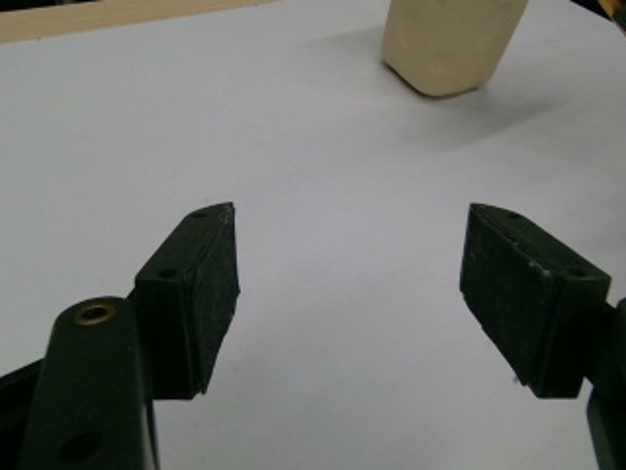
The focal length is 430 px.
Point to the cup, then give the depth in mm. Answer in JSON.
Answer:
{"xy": [450, 46], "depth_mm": 313}

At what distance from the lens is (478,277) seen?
3.92 inches

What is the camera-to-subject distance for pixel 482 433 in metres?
0.187

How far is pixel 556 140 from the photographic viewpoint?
13.27 inches

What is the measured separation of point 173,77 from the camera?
336 millimetres

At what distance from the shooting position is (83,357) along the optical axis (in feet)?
0.205

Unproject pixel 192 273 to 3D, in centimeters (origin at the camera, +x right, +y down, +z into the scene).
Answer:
(-2.1, 0.7, 7.6)

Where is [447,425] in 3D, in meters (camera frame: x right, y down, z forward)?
(0.060, 0.085, 0.187)

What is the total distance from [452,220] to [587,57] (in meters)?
0.320

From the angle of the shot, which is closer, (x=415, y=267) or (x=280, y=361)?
(x=280, y=361)

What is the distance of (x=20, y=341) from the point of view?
19.2cm

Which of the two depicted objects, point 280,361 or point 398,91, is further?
point 398,91

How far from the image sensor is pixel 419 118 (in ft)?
1.101

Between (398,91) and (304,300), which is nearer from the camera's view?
(304,300)

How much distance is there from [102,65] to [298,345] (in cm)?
27.6

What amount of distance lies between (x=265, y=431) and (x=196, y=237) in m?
0.122

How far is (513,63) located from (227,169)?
315 millimetres

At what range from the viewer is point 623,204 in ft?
0.968
